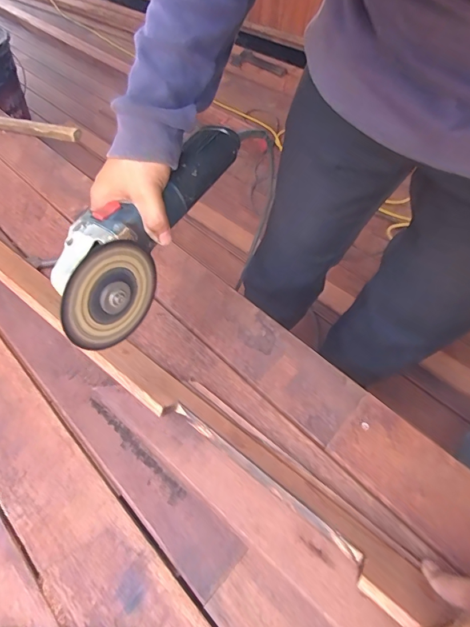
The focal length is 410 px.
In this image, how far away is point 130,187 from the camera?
37.0 cm

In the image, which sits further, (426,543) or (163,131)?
(426,543)

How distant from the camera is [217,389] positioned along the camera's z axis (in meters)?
0.511

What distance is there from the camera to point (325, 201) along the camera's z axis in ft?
1.724

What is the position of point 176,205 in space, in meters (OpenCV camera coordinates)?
(-0.061, -0.115, 0.410)

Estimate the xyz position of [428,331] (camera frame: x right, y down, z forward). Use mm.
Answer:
(251, 16, 572)

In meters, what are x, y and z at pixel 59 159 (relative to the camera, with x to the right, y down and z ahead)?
(-0.356, -0.315, 0.760)

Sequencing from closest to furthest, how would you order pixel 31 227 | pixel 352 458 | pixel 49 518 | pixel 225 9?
pixel 225 9
pixel 49 518
pixel 352 458
pixel 31 227

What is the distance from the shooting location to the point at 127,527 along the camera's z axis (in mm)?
431

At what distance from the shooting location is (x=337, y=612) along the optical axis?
1.278 ft

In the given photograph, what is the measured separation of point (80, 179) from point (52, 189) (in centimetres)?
5.6

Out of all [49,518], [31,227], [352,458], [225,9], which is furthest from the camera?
[31,227]

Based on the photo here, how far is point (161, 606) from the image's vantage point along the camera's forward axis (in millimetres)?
401

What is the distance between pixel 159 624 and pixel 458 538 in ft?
0.943

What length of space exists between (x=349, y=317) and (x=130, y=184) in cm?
47.6

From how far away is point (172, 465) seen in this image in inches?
17.46

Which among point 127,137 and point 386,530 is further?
point 386,530

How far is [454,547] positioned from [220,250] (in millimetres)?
809

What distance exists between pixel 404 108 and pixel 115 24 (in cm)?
258.8

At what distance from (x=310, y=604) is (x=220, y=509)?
10.1 centimetres

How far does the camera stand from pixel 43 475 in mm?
450

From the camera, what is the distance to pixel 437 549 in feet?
1.450

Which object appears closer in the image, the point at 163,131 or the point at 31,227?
the point at 163,131
